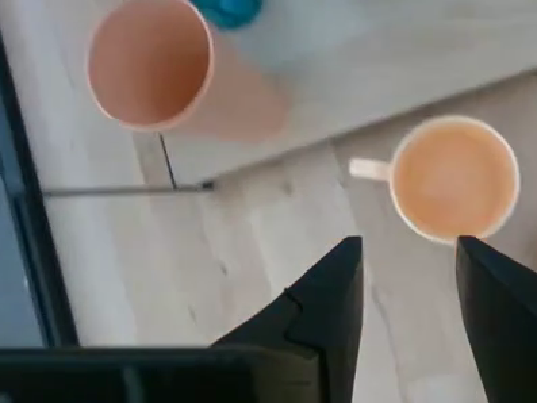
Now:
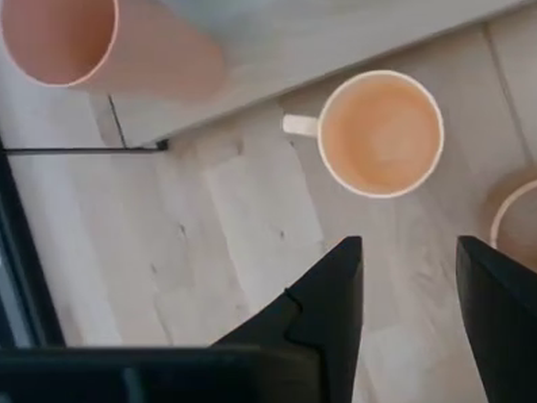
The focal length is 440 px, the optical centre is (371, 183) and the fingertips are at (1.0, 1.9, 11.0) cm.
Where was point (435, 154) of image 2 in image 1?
[513, 201]
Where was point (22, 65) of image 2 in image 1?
[105, 107]
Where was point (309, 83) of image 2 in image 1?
[369, 124]
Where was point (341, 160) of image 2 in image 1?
[412, 203]
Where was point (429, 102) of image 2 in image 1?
[504, 147]
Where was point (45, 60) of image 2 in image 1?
[127, 102]
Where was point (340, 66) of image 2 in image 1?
[401, 110]
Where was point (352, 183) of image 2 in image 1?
[421, 227]
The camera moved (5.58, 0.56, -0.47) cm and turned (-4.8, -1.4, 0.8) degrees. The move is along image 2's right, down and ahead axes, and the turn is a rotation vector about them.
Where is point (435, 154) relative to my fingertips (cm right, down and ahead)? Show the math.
In image 1: (513, 201)
Lens distortion: small
With the camera's turn undone = (513, 201) rotated by (4.8, 1.4, -0.8) degrees = (525, 162)
Shift in x = 525 - 435 = 90 px
Pixels from centre = 525 - 371 = 154 px
Depth = (focal length * move right - pixels from centre * move ahead) / shift = (440 * 5.58 - 154 * (-0.47)) / 90 = (2455.2 - (-72.38)) / 90 = 2527.58 / 90 = 28.1 cm
Right of the camera = (x - centre x) * depth / focal length = (435 - 371) * 28.1 / 440 = 4.1 cm
Down from the camera = (y - centre y) * depth / focal length = (154 - 183) * 28.1 / 440 = -1.9 cm
From the fingertips = (right, down, depth) - fingertips = (4.1, -1.9, 28.1) - (1.0, 1.9, 11.0) = (3.1, -3.8, 17.1) cm
If I closed now, would that point be between the fingertips? no
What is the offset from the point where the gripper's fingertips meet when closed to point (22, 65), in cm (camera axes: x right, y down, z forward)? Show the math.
In image 1: (105, 107)
Lens distortion: small
With the camera's turn undone = (105, 107) rotated by (4.8, 1.4, -0.8) degrees = (114, 73)
Shift in x = 114 - 22 = 92 px
Pixels from centre = 114 - 371 = -257 px
Depth = (focal length * move right - pixels from centre * move ahead) / shift = (440 * 5.58 - (-257) * (-0.47)) / 92 = (2455.2 - 120.79) / 92 = 2334.41 / 92 = 25.4 cm
Right of the camera: about -20.5 cm
Down from the camera: about -6.9 cm
From the fingertips = (right, down, depth) - fingertips = (-20.5, -6.9, 25.4) - (1.0, 1.9, 11.0) = (-21.5, -8.8, 14.4) cm
If I closed now, would that point be between the fingertips? no
